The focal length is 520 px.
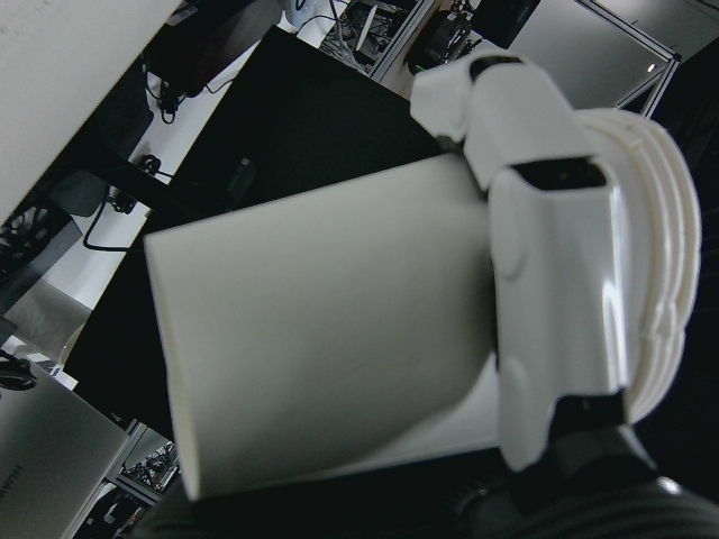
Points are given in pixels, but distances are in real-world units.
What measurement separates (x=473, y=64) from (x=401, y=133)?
0.549 meters

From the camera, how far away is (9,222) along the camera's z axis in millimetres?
583

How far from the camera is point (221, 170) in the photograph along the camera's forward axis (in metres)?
0.656

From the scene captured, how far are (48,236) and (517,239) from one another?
0.667 metres

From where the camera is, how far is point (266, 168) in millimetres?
655

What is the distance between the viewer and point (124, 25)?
1.465ft

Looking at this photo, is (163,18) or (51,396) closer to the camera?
(163,18)

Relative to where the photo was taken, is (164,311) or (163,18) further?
(163,18)

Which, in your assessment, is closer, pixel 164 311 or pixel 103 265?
pixel 164 311

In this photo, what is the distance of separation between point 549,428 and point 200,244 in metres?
0.086

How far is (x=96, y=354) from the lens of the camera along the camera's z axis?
664 mm

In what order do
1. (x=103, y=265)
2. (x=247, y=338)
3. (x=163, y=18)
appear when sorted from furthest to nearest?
1. (x=103, y=265)
2. (x=163, y=18)
3. (x=247, y=338)

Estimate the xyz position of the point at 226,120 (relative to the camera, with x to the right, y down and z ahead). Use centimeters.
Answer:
(-17.1, -19.3, 66.0)

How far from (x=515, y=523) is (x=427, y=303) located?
0.154 feet

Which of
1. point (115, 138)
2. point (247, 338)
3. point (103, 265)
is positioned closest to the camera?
point (247, 338)

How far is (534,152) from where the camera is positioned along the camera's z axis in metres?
0.102

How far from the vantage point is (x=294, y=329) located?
0.114 m

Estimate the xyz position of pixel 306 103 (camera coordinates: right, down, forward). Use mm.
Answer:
(-70, -215, 661)

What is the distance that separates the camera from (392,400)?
11.7cm

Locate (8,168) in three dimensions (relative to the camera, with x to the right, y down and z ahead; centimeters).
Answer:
(-28.5, -8.4, 41.9)

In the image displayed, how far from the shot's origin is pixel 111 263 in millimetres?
894

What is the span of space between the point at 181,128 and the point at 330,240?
79.7 centimetres

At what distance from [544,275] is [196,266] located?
0.076m
